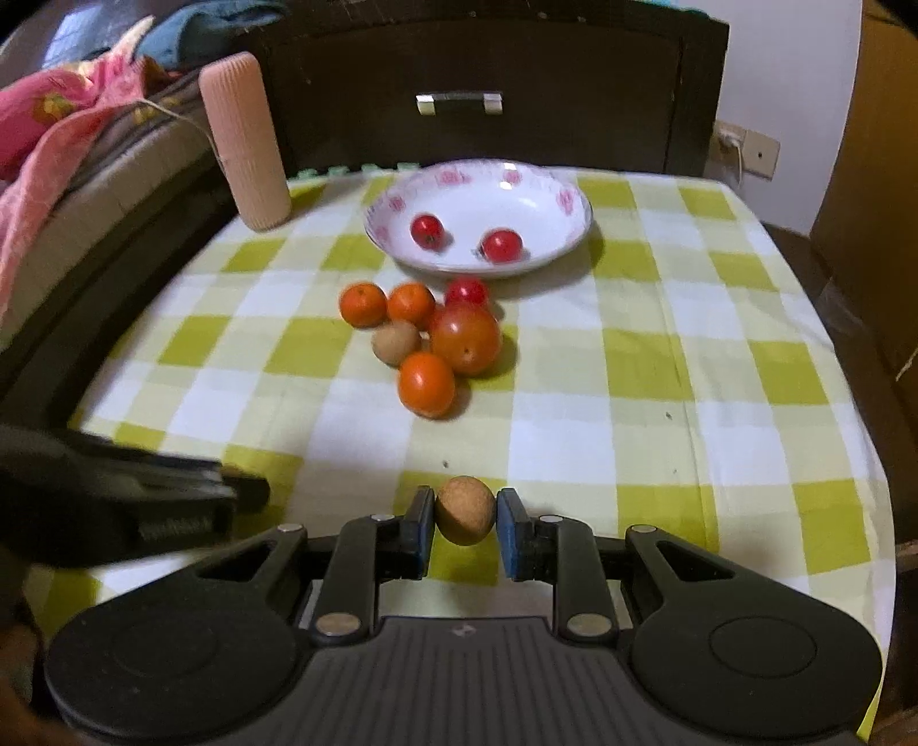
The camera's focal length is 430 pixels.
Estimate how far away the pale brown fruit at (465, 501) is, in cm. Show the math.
Physical span: about 2.2 cm
Endpoints: (465, 476), (465, 545)
Span in pixels = 545 - 476 = 69 px
Depth = focal length * physical span / span in pixels = 430 * 2.2 / 69 = 13.7 cm
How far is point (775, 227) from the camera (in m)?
0.699
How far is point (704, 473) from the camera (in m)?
0.202
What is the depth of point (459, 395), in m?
0.246
